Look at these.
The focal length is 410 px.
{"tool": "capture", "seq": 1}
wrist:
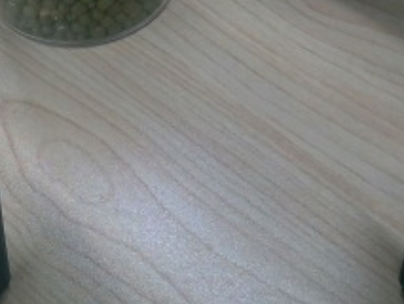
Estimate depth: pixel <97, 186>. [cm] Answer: 13.8
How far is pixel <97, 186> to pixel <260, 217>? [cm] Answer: 5.5
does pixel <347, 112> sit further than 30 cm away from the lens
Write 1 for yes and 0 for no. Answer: 0
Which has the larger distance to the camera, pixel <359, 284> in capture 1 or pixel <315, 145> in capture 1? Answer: pixel <315, 145> in capture 1
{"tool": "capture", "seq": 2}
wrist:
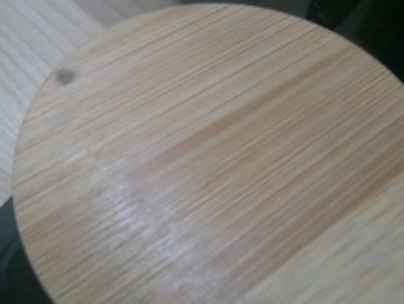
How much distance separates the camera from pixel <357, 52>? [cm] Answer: 7.0
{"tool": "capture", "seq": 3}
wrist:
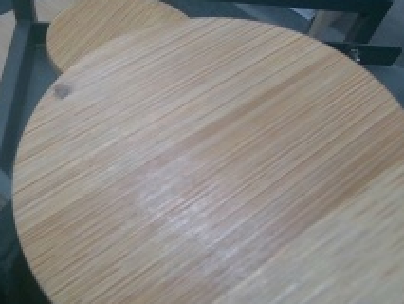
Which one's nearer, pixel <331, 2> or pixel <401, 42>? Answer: pixel <331, 2>
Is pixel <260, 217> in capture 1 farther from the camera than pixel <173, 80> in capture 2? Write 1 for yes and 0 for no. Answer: 1
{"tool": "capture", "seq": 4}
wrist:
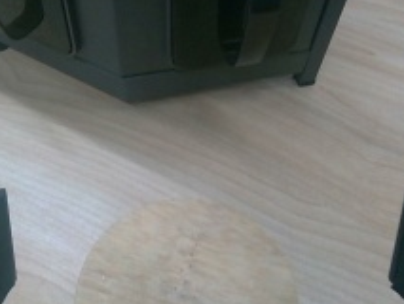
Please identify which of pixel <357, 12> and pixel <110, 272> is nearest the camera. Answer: pixel <110, 272>
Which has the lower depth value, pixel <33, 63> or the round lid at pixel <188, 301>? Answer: round lid at pixel <188, 301>
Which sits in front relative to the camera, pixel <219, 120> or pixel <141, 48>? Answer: pixel <141, 48>
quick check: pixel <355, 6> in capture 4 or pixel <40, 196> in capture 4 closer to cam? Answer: pixel <40, 196> in capture 4
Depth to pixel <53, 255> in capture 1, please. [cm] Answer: 12.5
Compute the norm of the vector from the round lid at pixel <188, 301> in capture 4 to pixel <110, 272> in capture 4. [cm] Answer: 2.4
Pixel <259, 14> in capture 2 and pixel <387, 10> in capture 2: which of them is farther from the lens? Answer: pixel <387, 10> in capture 2
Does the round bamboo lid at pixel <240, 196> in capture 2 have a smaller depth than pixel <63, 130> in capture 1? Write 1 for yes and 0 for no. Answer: 1
